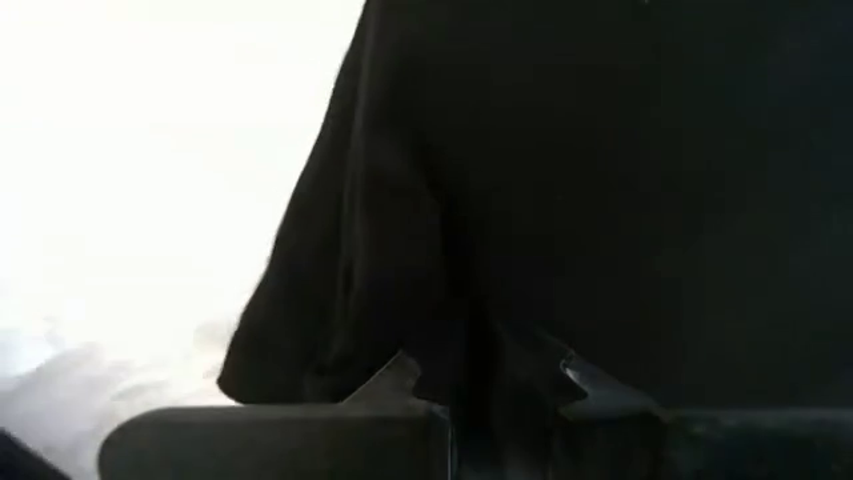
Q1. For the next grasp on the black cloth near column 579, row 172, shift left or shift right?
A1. Right.

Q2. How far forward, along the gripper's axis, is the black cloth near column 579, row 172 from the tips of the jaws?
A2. 0.030 meters.

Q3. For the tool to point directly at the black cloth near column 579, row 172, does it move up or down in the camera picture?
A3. Up.

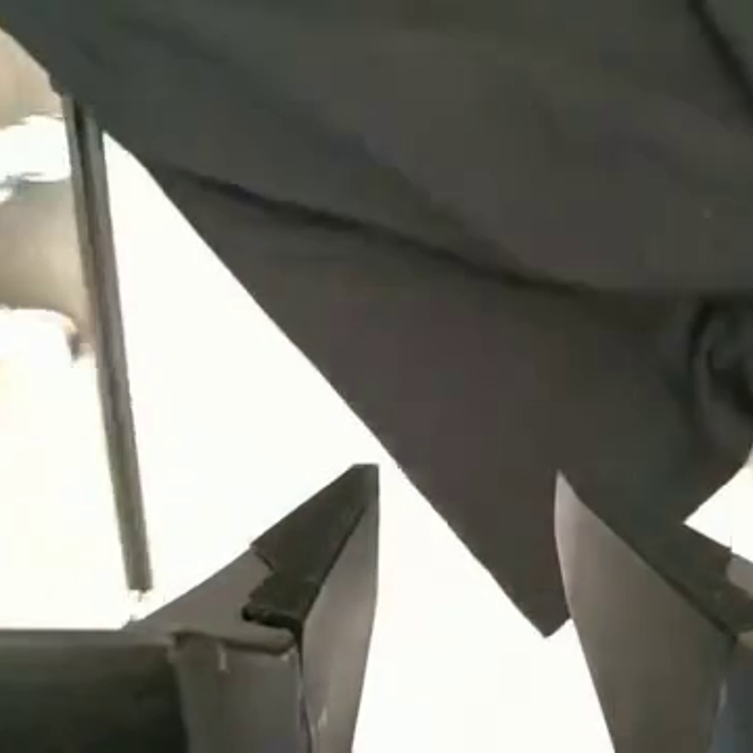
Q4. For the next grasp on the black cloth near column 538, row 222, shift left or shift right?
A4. Right.

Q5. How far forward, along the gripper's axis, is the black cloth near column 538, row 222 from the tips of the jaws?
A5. 0.212 meters.

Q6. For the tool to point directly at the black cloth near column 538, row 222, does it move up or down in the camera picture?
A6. Up.

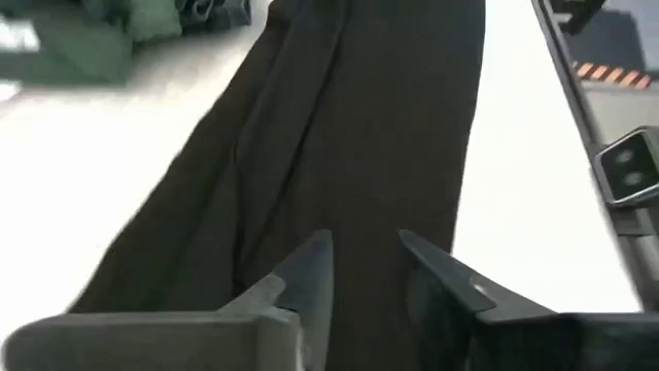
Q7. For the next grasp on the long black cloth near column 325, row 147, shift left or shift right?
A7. Left.

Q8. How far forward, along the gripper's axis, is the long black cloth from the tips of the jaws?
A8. 0.173 meters.

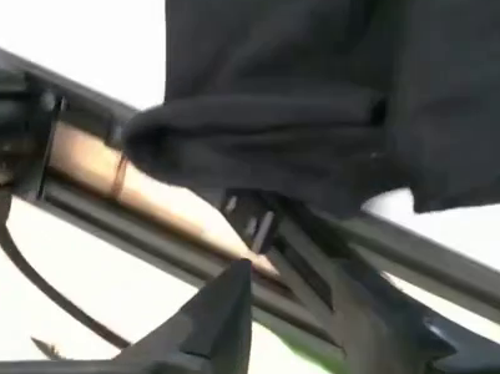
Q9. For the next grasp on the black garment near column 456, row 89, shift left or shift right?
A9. Right.

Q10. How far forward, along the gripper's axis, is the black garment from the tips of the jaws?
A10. 0.092 meters.

